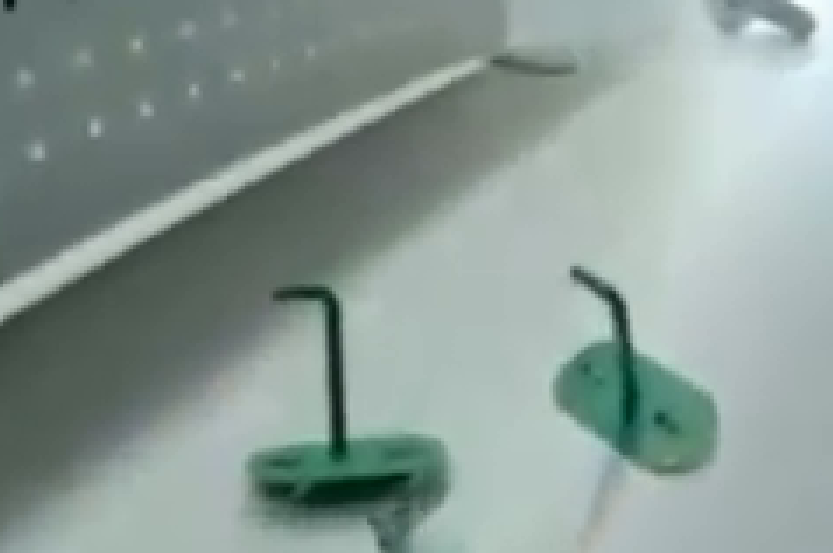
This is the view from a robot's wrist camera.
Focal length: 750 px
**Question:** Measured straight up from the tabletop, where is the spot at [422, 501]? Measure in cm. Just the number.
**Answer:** 0.0

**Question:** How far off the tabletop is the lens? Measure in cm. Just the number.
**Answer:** 11.9

